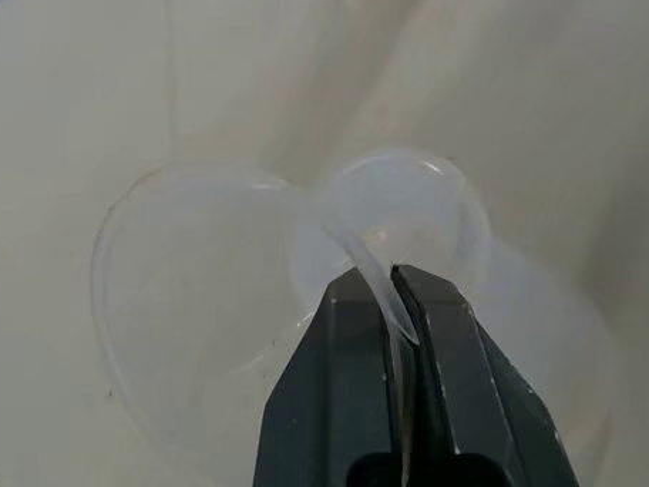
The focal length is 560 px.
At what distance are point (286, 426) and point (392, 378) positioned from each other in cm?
1.3

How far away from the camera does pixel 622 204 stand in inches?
6.39

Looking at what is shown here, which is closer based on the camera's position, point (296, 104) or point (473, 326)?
point (473, 326)

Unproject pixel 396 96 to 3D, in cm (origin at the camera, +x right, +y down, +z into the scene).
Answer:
(3.1, -6.3, 23.9)

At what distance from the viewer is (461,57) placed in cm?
22.9

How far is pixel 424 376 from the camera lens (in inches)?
2.64

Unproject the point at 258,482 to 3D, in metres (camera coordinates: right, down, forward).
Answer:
(-0.007, 0.025, 0.058)

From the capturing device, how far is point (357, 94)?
0.25 m

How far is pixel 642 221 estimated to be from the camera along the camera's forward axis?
157 mm

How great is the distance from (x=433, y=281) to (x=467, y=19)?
7.39 inches

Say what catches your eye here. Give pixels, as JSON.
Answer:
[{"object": "small see-through funnel", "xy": [386, 212]}]

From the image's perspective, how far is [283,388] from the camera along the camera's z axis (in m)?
0.07

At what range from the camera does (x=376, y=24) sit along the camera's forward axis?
268mm

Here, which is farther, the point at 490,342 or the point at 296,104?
the point at 296,104

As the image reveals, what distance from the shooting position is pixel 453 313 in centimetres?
7.4

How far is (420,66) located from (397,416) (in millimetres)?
205
